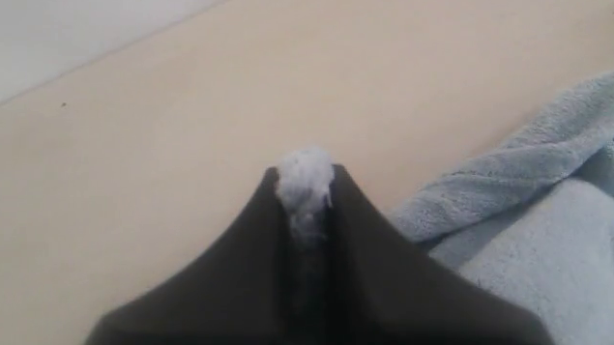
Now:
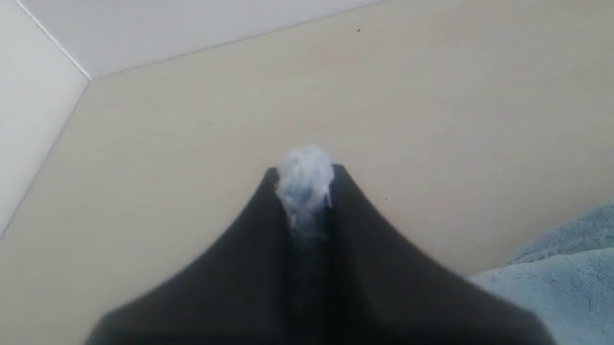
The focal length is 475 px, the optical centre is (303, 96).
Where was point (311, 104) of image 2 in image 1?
[15, 224]
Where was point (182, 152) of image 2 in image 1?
out of view
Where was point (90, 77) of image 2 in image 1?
out of view
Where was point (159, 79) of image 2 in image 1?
out of view
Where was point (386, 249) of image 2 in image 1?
on the gripper
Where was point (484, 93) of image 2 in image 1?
[198, 172]
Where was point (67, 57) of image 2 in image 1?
out of view
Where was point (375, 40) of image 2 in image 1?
[87, 121]
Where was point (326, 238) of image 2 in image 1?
on the gripper
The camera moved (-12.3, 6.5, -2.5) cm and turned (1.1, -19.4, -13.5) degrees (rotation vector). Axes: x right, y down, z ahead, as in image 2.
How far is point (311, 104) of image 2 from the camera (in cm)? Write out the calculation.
Match in image 1: (15, 224)
Lens distortion: small
With the camera's turn undone = (15, 224) rotated by (-1.1, 19.4, 13.5) degrees = (183, 172)
Shift in x = 183 − 311 = -128 px
Pixels from centre = 183 − 303 = -120 px
Depth = (focal length × move right − pixels from centre × move ahead) ÷ shift = (475 × (-12.3) − (-120) × (-2.5)) ÷ (-128) = (-5842.5 − 300) ÷ (-128) = -6142.5 ÷ (-128) = 48.0 cm
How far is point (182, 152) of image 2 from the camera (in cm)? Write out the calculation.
Match in image 1: out of view, so can't triangulate
Estimated depth ≈ 51.0 cm
